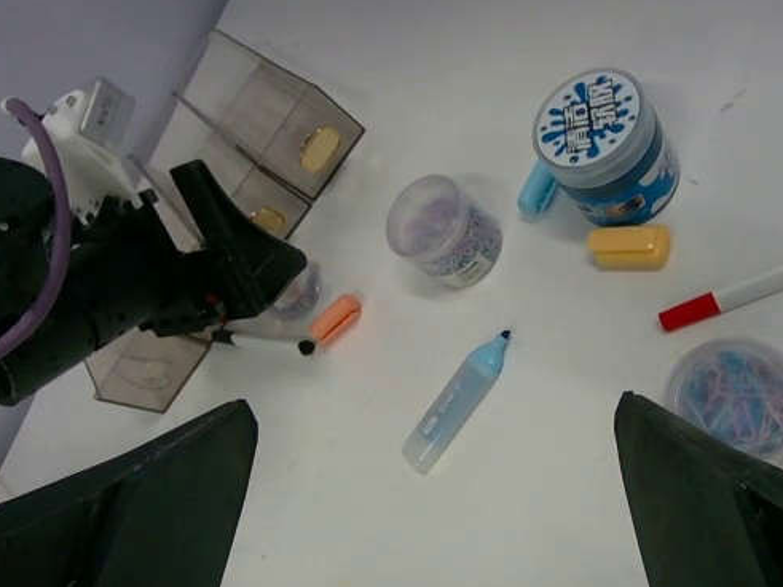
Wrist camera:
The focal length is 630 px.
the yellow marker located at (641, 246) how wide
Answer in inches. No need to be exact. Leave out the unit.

1

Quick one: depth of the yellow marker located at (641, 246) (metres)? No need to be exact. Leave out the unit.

0.35

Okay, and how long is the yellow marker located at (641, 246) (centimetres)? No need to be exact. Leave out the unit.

5

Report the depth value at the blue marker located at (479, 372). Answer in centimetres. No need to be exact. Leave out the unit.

39

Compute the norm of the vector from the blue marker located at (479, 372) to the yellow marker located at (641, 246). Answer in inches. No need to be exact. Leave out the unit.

5

